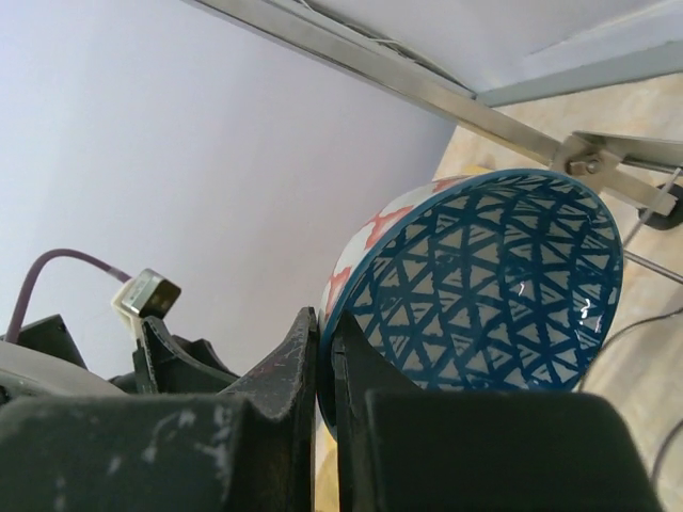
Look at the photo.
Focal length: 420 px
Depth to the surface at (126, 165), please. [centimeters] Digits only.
54.6
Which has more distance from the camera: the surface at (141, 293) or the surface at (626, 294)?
surface at (141, 293)
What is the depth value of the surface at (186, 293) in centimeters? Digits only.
60.0
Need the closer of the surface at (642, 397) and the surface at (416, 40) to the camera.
surface at (642, 397)
